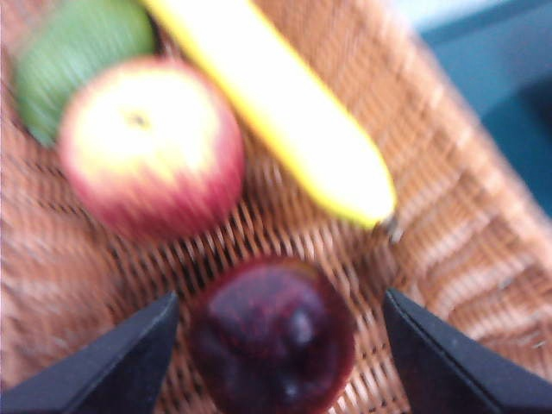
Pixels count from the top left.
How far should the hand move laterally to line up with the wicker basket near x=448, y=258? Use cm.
right by 7.0 cm
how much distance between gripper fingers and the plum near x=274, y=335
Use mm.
12 mm
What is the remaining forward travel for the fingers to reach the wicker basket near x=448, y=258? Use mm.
45 mm
